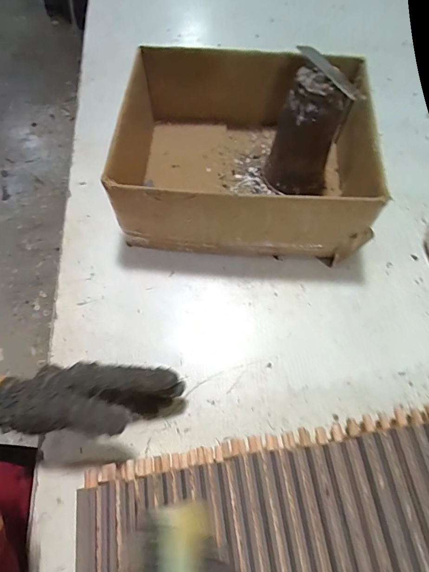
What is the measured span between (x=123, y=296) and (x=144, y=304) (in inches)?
1.19

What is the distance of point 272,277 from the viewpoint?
0.50 meters

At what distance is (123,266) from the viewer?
1.642 feet

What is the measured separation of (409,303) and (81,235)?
45.6 centimetres

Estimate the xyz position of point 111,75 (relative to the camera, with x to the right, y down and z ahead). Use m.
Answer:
(-0.172, -0.350, 0.614)

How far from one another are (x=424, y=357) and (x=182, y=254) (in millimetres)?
331

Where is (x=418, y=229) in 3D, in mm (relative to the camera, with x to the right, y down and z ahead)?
(295, -82, 533)

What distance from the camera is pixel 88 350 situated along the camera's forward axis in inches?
17.75

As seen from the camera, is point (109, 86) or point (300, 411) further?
point (109, 86)

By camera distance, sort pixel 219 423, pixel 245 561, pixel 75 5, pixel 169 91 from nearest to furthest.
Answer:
pixel 245 561, pixel 219 423, pixel 169 91, pixel 75 5

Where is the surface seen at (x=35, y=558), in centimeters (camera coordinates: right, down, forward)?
(-17.8, 26.9, 36.5)

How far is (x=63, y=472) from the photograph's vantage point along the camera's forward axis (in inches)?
15.58

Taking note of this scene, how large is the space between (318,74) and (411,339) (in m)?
0.33

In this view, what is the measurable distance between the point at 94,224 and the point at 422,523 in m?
0.51

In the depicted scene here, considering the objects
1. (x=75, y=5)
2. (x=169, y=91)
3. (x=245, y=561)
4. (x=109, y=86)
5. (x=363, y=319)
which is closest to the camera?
(x=245, y=561)

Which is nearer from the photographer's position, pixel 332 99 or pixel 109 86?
pixel 332 99

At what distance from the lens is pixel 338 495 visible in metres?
0.34

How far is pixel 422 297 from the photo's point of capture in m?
0.48

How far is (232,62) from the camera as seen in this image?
0.51 m

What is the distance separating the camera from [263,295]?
488mm

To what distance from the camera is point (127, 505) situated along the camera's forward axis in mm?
342

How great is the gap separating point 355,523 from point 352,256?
31.4 centimetres

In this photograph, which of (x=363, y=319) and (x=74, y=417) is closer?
(x=74, y=417)
